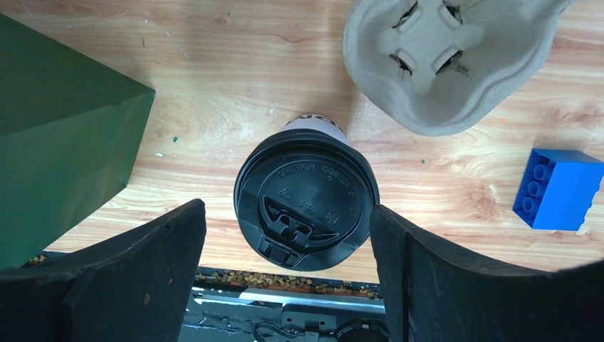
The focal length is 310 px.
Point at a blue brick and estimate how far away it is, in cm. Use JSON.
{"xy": [563, 172], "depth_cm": 24.4}
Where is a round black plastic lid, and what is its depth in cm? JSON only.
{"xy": [307, 199], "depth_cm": 17.2}
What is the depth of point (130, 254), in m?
0.08
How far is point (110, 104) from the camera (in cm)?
21.5
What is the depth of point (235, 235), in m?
0.34
